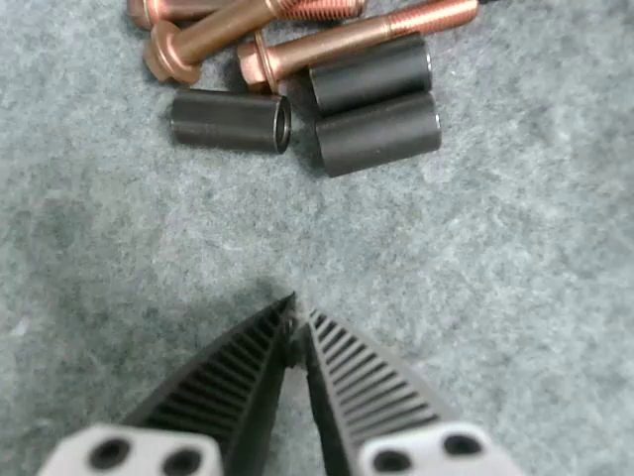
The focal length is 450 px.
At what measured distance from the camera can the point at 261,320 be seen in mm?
119

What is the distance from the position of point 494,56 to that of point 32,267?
16.5cm

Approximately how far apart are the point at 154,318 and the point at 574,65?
0.488ft

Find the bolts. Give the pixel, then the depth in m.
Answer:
(337, 41), 0.133 m

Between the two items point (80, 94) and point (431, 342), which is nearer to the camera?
point (431, 342)

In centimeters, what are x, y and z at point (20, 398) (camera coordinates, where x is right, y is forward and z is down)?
(-9.9, 14.9, 5.4)

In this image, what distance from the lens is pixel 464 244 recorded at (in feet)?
0.426

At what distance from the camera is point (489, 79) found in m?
0.133

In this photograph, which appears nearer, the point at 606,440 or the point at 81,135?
the point at 606,440

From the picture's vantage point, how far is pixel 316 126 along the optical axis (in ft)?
0.419

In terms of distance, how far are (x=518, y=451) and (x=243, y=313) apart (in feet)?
0.287

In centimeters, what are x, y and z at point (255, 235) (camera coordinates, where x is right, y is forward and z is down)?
(-2.0, 14.1, 0.0)

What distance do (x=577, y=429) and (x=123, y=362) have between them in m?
0.136

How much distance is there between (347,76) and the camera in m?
0.127

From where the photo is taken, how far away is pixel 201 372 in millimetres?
97

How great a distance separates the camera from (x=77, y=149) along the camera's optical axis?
15.5 cm

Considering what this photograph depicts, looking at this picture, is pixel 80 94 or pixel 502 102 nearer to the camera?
pixel 502 102

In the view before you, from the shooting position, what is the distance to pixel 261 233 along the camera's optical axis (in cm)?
14.1
